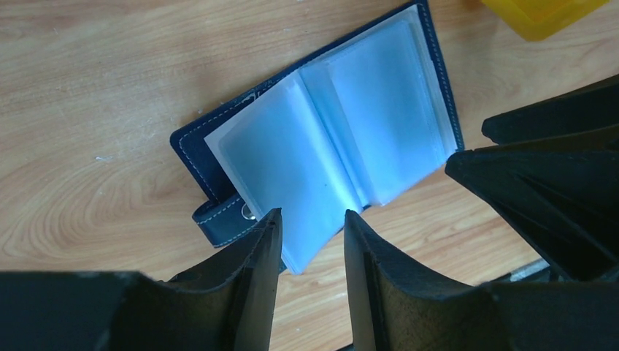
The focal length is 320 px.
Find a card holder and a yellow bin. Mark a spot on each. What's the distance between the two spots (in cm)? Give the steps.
Card holder: pixel (321, 144), depth: about 17.5 cm
Yellow bin: pixel (536, 17), depth: about 15.9 cm
Offset in the image plane: about 12.6 cm
Depth offset = 17.5 - 15.9 = 1.6 cm
Distance = sqrt(offset in the image plane^2 + depth offset^2) = sqrt(12.6^2 + 1.6^2) = 12.7 cm
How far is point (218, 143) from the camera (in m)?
0.136
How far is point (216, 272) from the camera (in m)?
0.076
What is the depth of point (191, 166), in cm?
15.1
